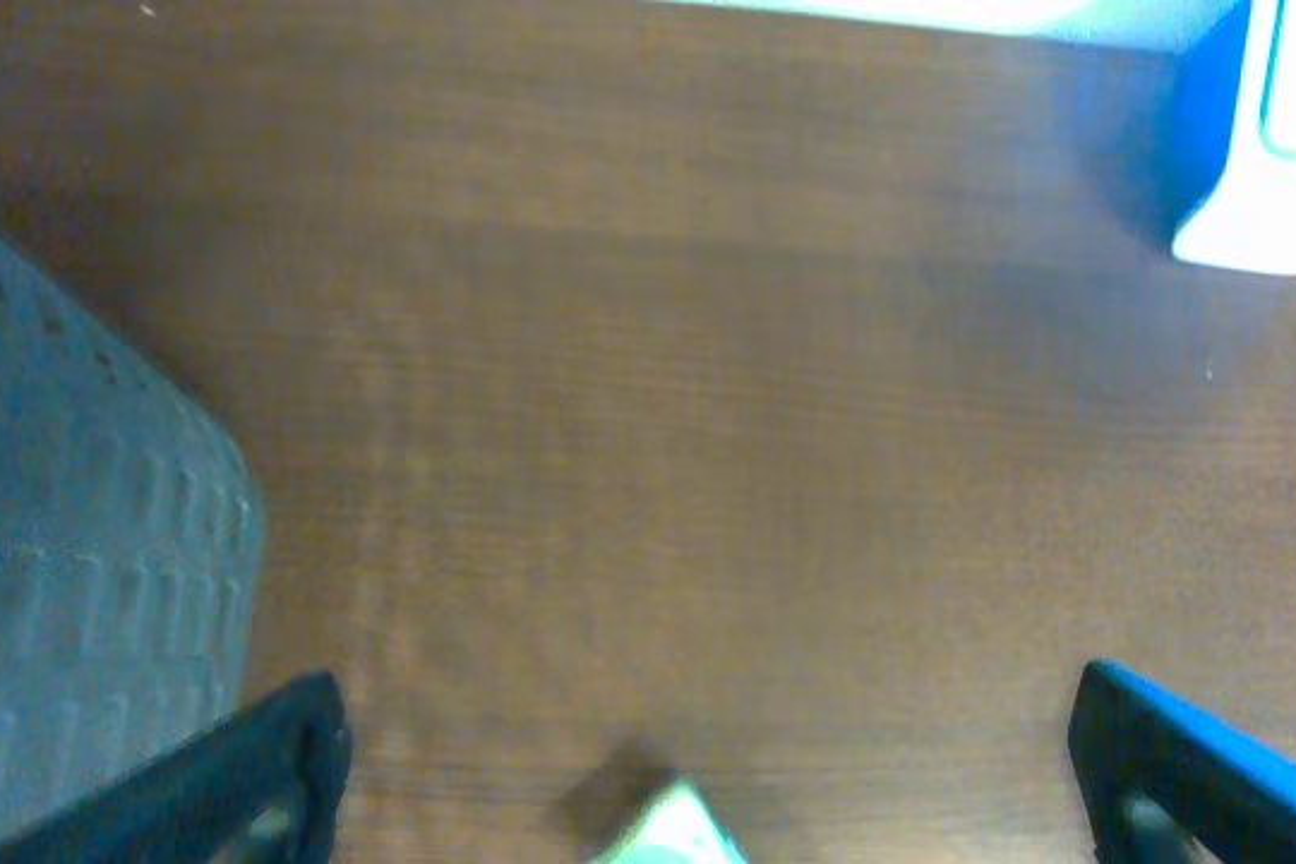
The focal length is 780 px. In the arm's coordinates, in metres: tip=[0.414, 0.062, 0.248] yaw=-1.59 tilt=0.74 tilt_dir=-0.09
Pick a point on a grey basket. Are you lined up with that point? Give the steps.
Grey basket: pixel (102, 500)
Spot straight below the gripper: (672, 673)
Gap right in the image ≈ -0.159 m
Gap up in the image ≈ 0.045 m
Image right, in the arm's axes = (cos(yaw), sin(yaw)) = (cos(-1.59), sin(-1.59)) = (-0.019, -1.000)
Image up, in the arm's axes = (-sin(yaw), cos(yaw)) = (1.000, -0.019)
Move = gap right × image right + gap up × image up = -0.159 × (-0.019, -1.000) + 0.045 × (1.000, -0.019) = (0.048, 0.158) m
New position = tip + move = (0.414, 0.062) + (0.048, 0.158) = (0.462, 0.220) m
Distance to move = √(0.048² + 0.158²) = 0.165 m
Lined up (within 0.02 m)? 0.165 ≥ 0.02, so no
